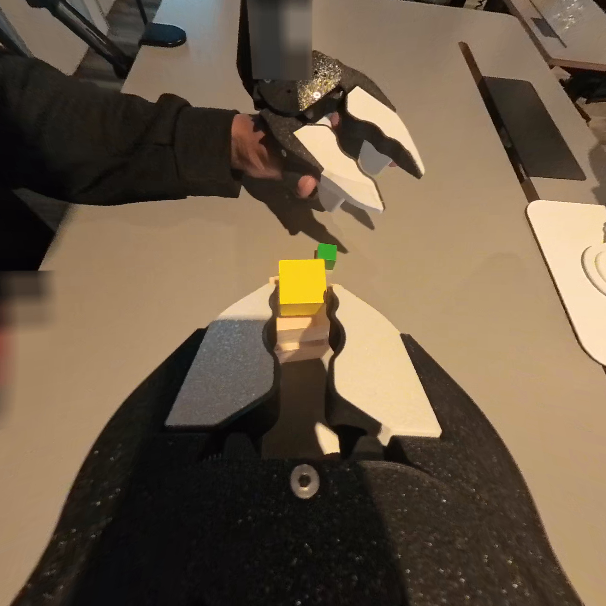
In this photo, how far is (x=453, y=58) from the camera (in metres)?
0.49

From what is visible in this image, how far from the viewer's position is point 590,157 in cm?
40.6

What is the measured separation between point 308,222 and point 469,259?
199mm

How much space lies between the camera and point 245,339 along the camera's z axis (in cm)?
8.7

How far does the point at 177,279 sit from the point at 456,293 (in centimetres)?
30.5

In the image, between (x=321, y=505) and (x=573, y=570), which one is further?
(x=573, y=570)

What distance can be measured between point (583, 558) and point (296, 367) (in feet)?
0.89

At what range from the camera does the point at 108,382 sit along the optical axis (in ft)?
0.72

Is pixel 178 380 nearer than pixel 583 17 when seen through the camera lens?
Yes

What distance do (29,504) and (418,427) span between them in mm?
283

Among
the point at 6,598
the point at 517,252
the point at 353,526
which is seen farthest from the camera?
the point at 517,252

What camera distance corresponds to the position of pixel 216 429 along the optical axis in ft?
0.20

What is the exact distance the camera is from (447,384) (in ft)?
0.24

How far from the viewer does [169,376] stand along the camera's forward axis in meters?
0.07

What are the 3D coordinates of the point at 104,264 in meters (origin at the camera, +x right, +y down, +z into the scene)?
(-0.206, -0.039, 0.263)

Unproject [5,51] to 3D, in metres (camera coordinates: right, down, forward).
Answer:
(-0.290, -0.245, 0.248)

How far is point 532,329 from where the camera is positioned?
277 millimetres
